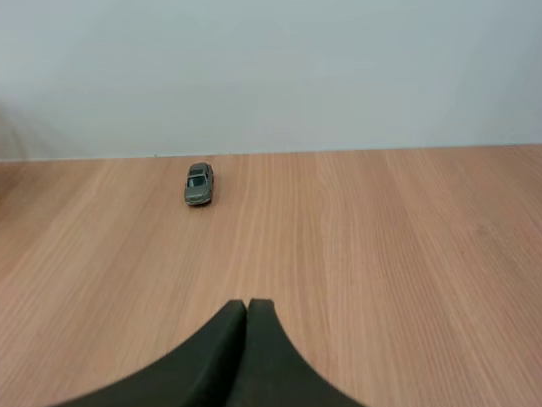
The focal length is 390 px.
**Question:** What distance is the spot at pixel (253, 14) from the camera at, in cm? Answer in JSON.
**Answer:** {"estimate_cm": 40.1}

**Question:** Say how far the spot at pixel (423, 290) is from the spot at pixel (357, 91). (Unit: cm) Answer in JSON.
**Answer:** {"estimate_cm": 25.0}

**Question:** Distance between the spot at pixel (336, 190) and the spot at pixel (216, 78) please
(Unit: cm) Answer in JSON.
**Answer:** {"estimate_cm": 18.5}

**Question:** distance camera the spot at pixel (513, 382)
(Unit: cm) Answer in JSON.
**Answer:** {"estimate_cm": 21.7}

